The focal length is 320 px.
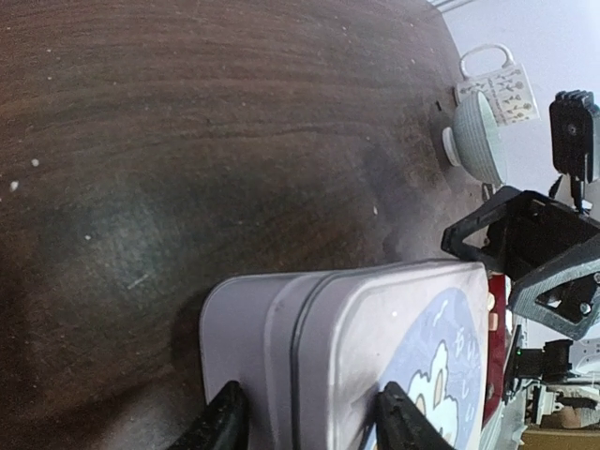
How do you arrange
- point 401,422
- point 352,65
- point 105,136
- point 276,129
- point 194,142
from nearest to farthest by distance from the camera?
point 401,422
point 105,136
point 194,142
point 276,129
point 352,65

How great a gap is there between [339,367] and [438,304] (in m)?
0.067

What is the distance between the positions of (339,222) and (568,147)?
0.157m

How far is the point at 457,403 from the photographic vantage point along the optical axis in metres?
0.143

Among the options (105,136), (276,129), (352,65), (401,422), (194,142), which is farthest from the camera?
(352,65)

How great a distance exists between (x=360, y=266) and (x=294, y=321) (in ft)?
0.388

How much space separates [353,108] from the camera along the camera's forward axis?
0.692 feet

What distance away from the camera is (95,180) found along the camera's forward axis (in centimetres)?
9.4

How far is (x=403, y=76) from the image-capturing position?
0.942 ft

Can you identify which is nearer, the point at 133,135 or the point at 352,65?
the point at 133,135

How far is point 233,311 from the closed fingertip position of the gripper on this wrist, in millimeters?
38

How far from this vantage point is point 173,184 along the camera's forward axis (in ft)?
0.381

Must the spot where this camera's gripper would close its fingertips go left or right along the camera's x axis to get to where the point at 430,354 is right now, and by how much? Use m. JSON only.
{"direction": "right", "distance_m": 0.048}

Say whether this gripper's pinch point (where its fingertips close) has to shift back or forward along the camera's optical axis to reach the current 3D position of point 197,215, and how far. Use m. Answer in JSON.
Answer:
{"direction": "forward", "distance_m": 0.029}

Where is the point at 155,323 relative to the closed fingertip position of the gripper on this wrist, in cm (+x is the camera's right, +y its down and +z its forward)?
(-5.8, -2.0, 1.1)

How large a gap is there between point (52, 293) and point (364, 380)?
4.00 inches

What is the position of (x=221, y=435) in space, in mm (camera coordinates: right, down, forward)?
(-21, 50, 65)

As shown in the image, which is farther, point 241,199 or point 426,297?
point 241,199

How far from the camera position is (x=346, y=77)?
211mm

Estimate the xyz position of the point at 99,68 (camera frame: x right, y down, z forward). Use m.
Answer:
(-0.083, -0.065, 0.094)

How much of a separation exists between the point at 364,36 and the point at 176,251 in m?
0.248

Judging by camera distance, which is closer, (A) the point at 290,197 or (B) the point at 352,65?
(A) the point at 290,197

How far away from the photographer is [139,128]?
0.107 m

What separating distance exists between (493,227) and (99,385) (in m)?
0.252

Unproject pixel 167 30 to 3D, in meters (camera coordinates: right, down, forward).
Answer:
(-0.066, -0.095, 0.116)

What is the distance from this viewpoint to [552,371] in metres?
0.449

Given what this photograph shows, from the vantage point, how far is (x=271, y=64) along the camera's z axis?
160mm
